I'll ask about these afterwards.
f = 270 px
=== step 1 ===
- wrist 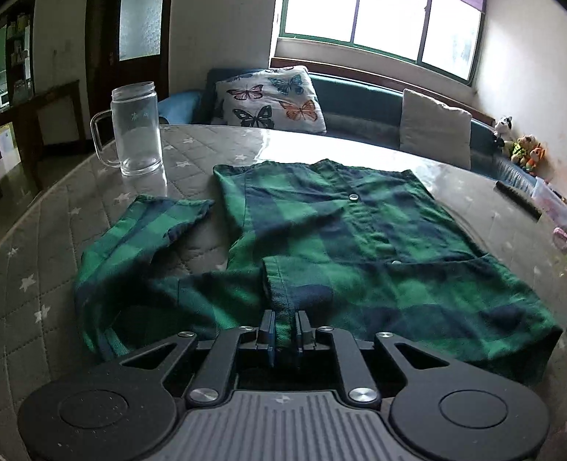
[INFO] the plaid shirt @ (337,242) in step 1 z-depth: 0.30 m
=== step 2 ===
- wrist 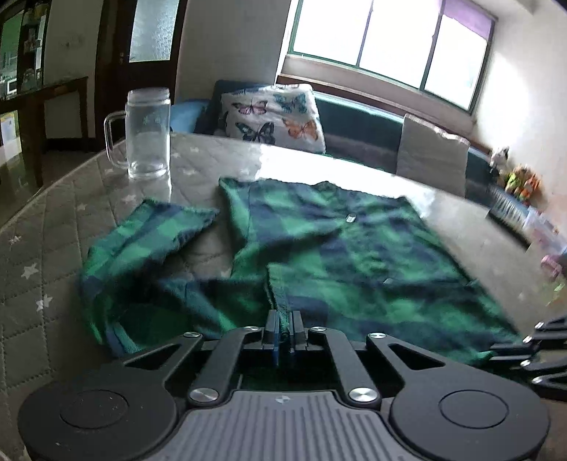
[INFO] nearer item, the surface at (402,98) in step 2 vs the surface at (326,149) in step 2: the surface at (326,149) in step 2
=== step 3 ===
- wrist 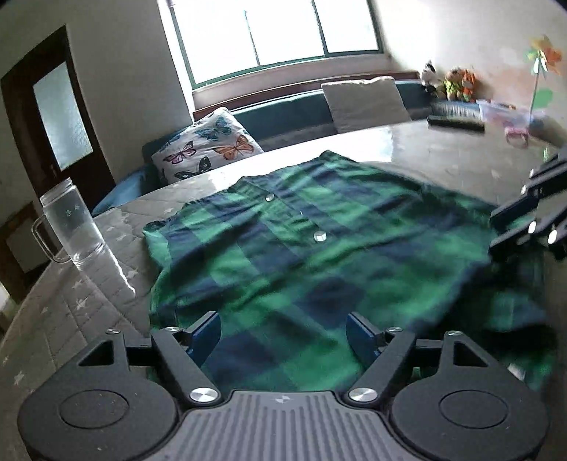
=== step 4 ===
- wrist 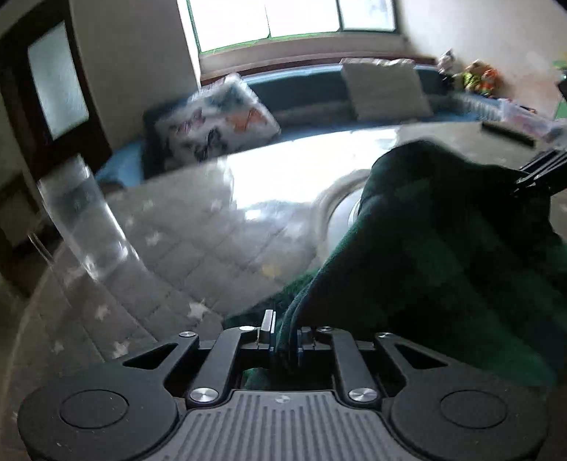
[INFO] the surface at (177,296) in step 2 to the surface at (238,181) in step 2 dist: 0.26 m
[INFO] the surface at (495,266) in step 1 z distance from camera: 0.27 m
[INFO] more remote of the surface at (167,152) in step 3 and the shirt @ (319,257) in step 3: the surface at (167,152) in step 3
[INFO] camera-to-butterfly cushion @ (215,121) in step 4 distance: 1.40 m
